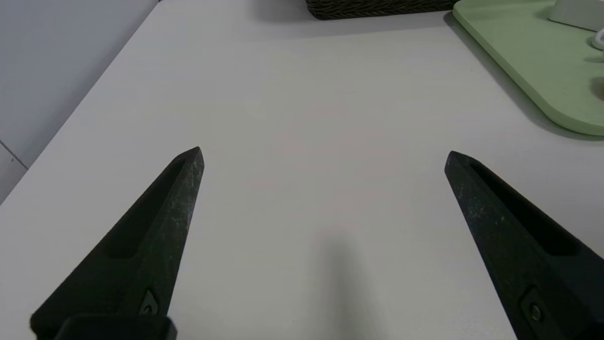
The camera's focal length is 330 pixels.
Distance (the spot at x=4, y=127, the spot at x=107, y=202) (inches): 4.9
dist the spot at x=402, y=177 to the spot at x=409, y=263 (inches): 2.7
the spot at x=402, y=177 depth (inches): 9.2
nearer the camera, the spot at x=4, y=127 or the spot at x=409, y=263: spot at x=409, y=263
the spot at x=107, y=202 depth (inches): 9.4
